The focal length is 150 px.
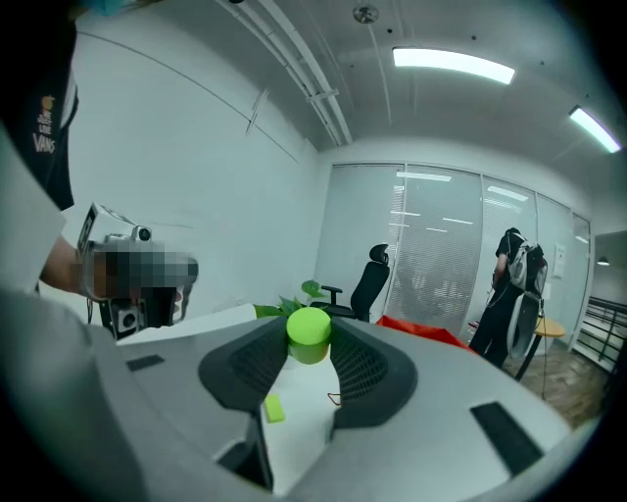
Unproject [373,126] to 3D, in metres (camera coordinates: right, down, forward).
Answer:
(0.983, -1.884, 1.868)

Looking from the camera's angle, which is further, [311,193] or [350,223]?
[311,193]

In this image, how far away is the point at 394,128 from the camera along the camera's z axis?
5.680 ft

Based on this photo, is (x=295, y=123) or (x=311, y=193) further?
(x=311, y=193)

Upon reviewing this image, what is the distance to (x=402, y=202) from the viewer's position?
1707 millimetres

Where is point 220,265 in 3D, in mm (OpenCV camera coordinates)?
(-789, 172, 1154)

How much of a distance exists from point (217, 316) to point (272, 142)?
5.575ft

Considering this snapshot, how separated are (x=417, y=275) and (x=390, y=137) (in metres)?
1.998

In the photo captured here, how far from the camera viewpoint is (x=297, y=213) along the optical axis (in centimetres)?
200.9

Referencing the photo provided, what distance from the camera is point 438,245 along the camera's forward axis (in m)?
1.484

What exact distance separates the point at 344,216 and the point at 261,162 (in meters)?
1.291

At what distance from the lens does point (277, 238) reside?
1.743 meters

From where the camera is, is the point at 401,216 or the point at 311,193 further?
the point at 311,193

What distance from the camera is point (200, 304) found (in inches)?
39.43

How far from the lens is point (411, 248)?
1.637m

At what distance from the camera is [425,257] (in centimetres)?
155.2

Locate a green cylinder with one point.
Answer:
[310,331]

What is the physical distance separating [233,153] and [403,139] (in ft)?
7.358
